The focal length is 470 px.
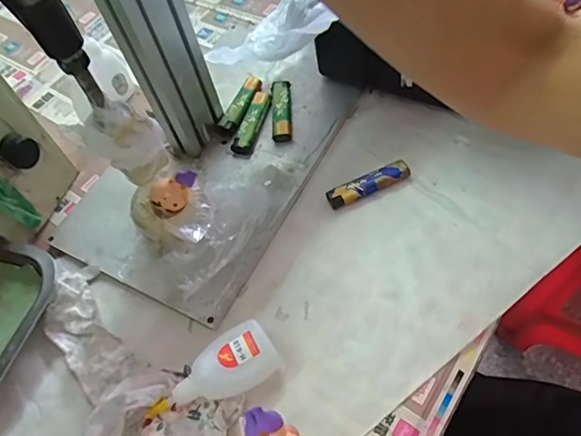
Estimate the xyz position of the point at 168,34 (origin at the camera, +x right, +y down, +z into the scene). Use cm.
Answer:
(-10.4, -15.6, 40.4)

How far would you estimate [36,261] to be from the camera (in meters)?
0.42

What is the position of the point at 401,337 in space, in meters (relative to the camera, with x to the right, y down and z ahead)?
(0.087, 0.094, 0.373)

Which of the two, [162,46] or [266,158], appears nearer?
[162,46]

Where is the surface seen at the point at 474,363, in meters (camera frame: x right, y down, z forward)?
(0.141, 0.112, 0.363)

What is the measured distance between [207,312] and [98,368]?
9.6cm

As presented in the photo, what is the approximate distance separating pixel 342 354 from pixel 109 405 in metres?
0.18

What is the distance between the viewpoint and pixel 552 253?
39.0 centimetres

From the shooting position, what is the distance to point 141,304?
0.42 m

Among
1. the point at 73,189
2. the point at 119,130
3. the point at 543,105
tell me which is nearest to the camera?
the point at 543,105

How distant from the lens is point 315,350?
37.7cm

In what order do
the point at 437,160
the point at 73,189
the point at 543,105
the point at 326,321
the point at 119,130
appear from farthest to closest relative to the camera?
1. the point at 73,189
2. the point at 437,160
3. the point at 326,321
4. the point at 119,130
5. the point at 543,105

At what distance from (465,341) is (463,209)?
118mm

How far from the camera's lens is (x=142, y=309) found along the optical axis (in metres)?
0.42

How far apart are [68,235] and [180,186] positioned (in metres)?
0.15

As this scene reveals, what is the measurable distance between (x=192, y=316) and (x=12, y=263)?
0.18 metres

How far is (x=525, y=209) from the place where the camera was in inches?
16.30

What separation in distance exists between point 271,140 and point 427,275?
0.21 meters

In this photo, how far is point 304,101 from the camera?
1.691 feet

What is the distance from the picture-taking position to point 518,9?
231 mm

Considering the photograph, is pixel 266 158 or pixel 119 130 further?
pixel 266 158

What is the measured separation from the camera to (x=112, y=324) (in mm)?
413

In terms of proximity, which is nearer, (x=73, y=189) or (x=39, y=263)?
(x=39, y=263)
